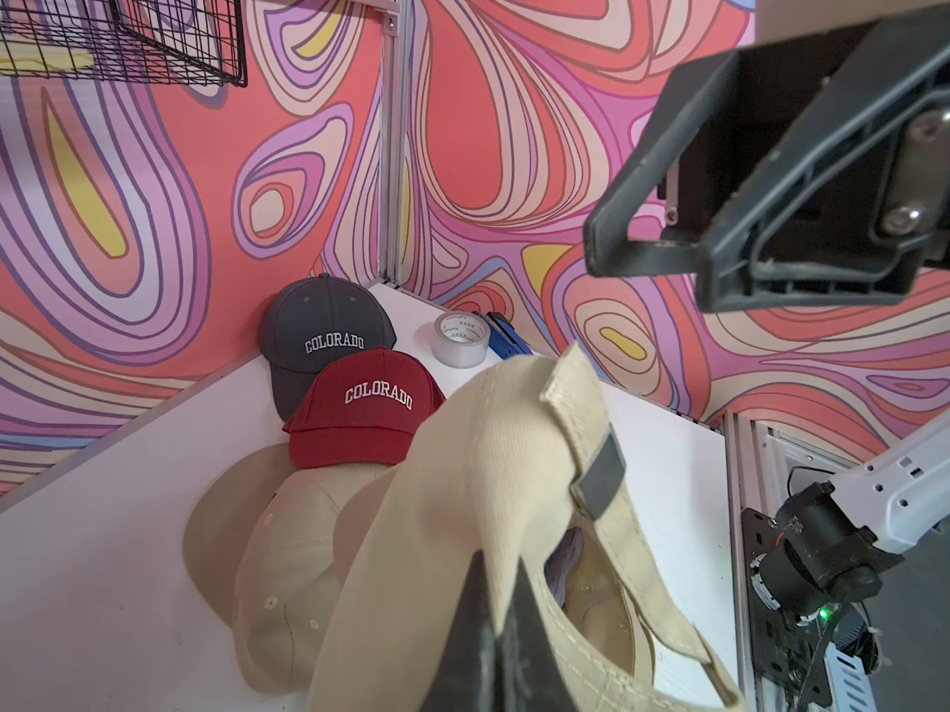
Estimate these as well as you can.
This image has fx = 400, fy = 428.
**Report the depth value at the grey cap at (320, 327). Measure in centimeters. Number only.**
55.9

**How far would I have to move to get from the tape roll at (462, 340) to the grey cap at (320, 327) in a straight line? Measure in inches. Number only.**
9.3

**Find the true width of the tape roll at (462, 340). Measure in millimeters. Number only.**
98

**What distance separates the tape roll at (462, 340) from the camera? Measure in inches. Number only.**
27.6

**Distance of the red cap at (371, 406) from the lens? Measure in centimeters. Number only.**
46.1

